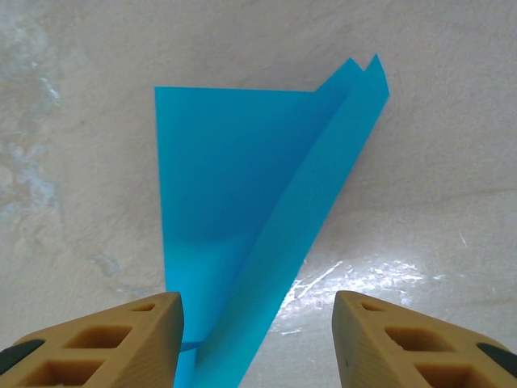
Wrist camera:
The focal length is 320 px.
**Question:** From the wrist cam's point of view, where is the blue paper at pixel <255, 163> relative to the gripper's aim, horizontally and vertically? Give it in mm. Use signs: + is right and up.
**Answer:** [-2, +27]

